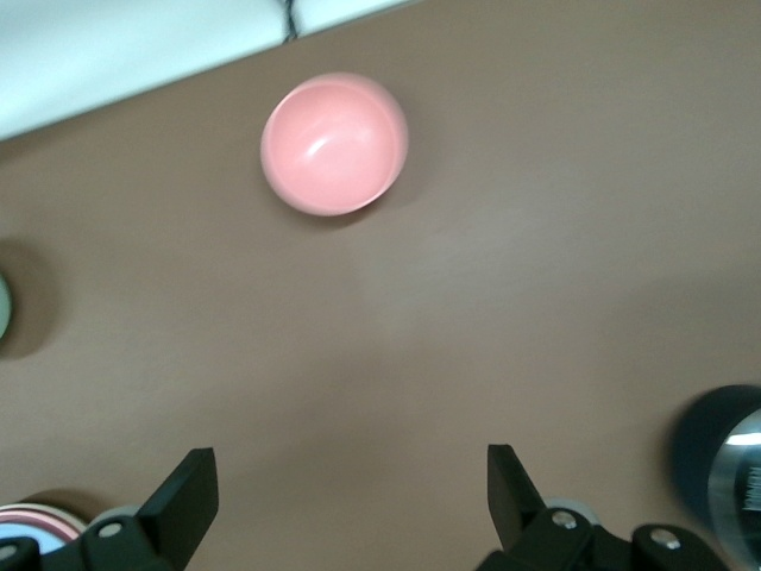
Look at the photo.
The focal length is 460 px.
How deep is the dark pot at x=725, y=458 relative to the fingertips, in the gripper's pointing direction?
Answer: Close to 219 millimeters.
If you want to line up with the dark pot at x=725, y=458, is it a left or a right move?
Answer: Confirmed: right.
